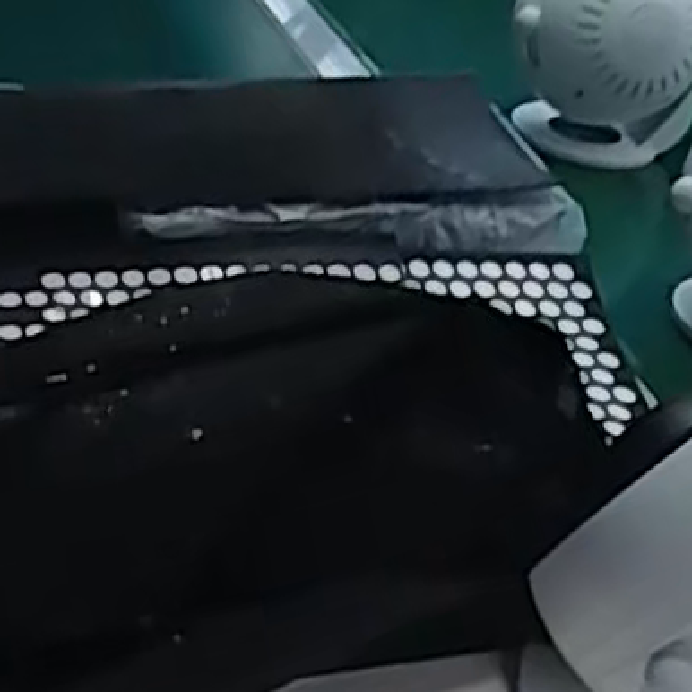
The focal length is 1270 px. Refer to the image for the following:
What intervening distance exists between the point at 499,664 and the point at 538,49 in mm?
445

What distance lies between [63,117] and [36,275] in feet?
0.48

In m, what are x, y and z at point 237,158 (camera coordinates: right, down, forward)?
(-0.054, -0.094, 0.632)

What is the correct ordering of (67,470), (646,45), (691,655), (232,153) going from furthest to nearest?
(646,45) > (232,153) > (67,470) > (691,655)

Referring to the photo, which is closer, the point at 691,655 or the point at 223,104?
the point at 691,655

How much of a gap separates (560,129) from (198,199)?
329 mm

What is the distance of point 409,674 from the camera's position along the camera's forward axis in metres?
0.40

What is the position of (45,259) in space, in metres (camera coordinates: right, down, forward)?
(-0.128, -0.037, 0.531)

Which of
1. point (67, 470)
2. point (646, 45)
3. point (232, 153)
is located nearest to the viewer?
point (67, 470)

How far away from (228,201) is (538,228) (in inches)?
5.78

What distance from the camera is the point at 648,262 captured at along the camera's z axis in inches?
32.28

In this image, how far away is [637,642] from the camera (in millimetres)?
320

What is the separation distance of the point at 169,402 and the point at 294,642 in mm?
79

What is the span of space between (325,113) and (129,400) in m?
0.33

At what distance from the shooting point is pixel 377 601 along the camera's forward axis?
37.3 cm

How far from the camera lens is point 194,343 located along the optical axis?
1.176 ft

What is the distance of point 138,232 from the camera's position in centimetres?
54.0

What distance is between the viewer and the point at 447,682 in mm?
396

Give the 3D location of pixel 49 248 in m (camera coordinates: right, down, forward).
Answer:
(-0.127, -0.042, 0.532)

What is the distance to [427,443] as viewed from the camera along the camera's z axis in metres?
0.38

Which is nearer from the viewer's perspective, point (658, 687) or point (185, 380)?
point (658, 687)

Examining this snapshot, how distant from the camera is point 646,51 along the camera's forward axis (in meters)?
0.74

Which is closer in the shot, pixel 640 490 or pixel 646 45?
pixel 640 490
